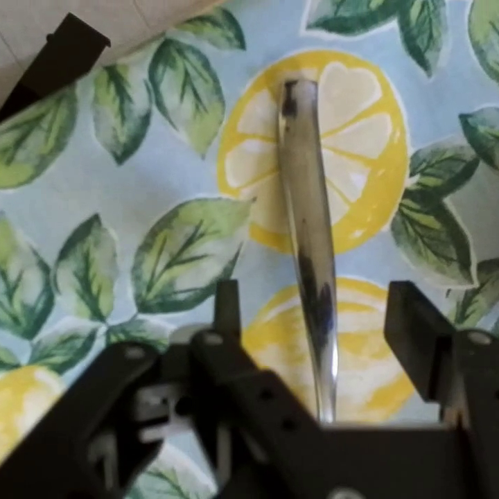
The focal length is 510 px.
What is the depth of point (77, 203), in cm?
17.6
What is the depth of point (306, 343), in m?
0.197
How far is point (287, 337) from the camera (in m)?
0.195
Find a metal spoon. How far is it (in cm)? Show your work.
Position in the image: (302, 174)
Opposite edges: (293, 253), (333, 249)
Span in pixels = sqrt((333 - 293)**2 + (253 - 249)**2) = 40 px
Physical span ~ 1.5 cm
Distance from the camera = focal length * physical span / span in pixels = 510 * 1.5 / 40 = 19.1 cm
